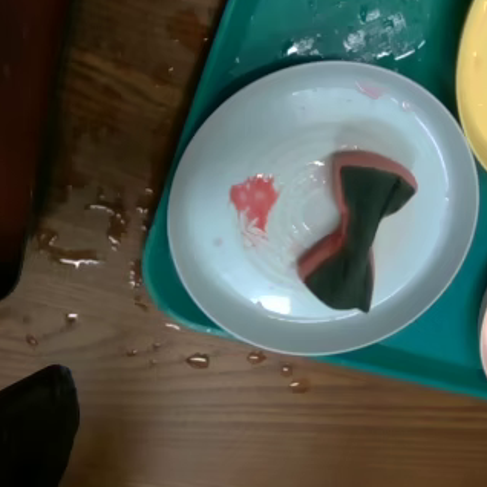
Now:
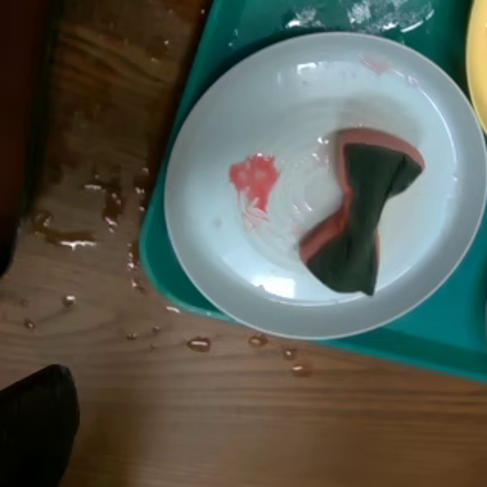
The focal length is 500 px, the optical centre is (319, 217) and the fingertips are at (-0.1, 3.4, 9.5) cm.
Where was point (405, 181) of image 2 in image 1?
[399, 201]
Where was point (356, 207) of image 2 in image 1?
[353, 227]
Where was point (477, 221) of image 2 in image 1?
[468, 240]
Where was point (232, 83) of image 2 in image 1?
[233, 108]
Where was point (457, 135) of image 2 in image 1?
[448, 157]
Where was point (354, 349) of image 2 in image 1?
[350, 365]
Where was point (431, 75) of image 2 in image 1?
[422, 101]
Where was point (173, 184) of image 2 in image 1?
[176, 204]
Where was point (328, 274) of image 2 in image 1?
[325, 292]
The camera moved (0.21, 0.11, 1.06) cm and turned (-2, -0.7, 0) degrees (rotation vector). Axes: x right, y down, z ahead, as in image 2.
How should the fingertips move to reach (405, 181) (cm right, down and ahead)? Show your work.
In image 1: (399, 201)
Lens distortion: small
With the camera's turn undone = (399, 201) rotated by (2, 0.7, 0) degrees = (405, 183)
Shift in y = 183 - 181 = 2 px, too small to triangulate
Depth by eye ≈ 27.1 cm
Right of the camera = (x - centre x) * depth / focal length = (405 - 319) * 27.1 / 500 = 4.7 cm
Down from the camera = (y - centre y) * depth / focal length = (181 - 217) * 27.1 / 500 = -2.0 cm
Offset = (right, down, depth) - fingertips = (4.7, -2.0, 27.1) - (-0.1, 3.4, 9.5) = (4.8, -5.4, 17.6) cm
Between the fingers? no
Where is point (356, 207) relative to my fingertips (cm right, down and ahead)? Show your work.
In image 1: (353, 227)
Lens distortion: small
With the camera's turn undone = (353, 227) rotated by (2, 0.7, 0) degrees = (359, 210)
Shift in x = 359 - 356 = 3 px, too small to triangulate
Depth by eye ≈ 27.9 cm
Right of the camera = (x - centre x) * depth / focal length = (356 - 319) * 27.9 / 500 = 2.1 cm
Down from the camera = (y - centre y) * depth / focal length = (207 - 217) * 27.9 / 500 = -0.6 cm
Offset = (right, down, depth) - fingertips = (2.1, -0.6, 27.9) - (-0.1, 3.4, 9.5) = (2.2, -4.0, 18.4) cm
Between the fingers? no
